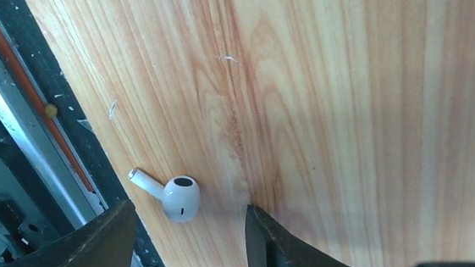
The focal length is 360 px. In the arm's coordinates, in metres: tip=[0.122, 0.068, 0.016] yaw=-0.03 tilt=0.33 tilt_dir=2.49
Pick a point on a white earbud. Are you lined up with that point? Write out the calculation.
White earbud: pixel (178, 195)
Spot straight below the gripper: (188, 211)
Gap right in the picture ≈ -0.003 m
Gap up in the picture ≈ 0.009 m
Picture right, in the arm's axes = (cos(yaw), sin(yaw)) = (cos(-0.03), sin(-0.03)) = (1.000, -0.030)
Picture up, in the arm's axes = (-sin(yaw), cos(yaw)) = (0.030, 1.000)
Move = gap right × picture right + gap up × picture up = -0.003 × (1.000, -0.030) + 0.009 × (0.030, 1.000) = (-0.003, 0.009) m
Target = tip + move = (0.122, 0.068) + (-0.003, 0.009) = (0.119, 0.077) m
Distance to move = √((-0.003)² + 0.009²) = 0.009 m
Lined up (within 0.02 m)? 0.009 < 0.02, so yes
